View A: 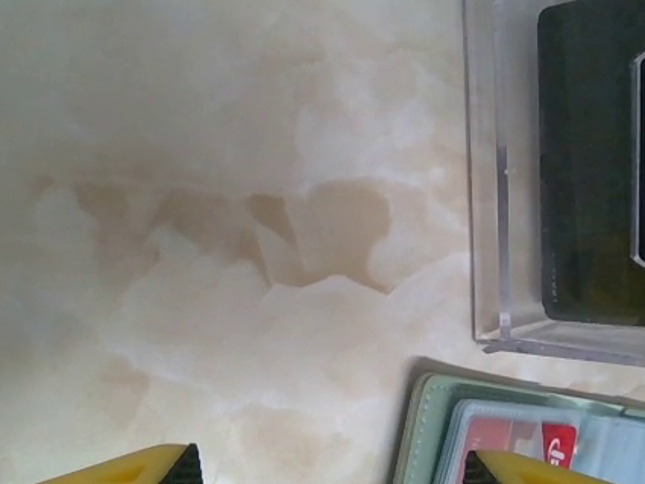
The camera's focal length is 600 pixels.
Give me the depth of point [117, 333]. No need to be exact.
About 120 mm.

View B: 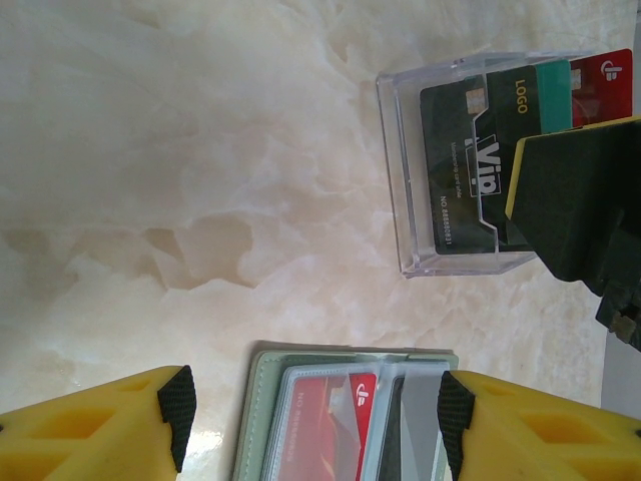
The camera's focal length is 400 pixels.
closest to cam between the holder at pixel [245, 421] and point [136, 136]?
Point [136, 136].

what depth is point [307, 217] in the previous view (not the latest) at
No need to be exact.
About 142 mm.

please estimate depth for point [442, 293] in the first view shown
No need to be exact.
About 167 mm.

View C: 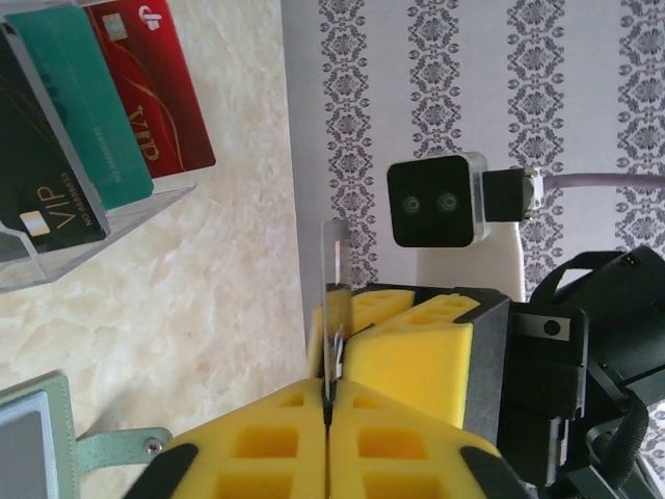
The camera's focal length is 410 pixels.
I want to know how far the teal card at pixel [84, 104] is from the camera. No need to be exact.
About 183 mm.

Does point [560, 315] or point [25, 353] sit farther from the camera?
Point [25, 353].

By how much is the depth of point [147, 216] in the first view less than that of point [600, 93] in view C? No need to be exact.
414 mm.

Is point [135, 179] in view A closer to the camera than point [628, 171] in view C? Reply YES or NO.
YES.

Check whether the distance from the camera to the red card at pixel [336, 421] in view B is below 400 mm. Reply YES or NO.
YES.

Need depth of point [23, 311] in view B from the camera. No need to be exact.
About 106 mm.

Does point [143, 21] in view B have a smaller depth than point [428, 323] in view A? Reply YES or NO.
YES.

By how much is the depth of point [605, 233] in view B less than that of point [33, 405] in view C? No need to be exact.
65 mm.

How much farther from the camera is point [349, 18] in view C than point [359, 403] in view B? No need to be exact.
426 mm.

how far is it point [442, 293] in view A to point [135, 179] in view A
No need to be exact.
About 89 mm.

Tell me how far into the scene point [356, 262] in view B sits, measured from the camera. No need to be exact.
About 192 mm.

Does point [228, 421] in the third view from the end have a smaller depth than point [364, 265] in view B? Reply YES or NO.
YES.

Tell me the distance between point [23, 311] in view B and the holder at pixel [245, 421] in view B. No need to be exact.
About 87 mm.

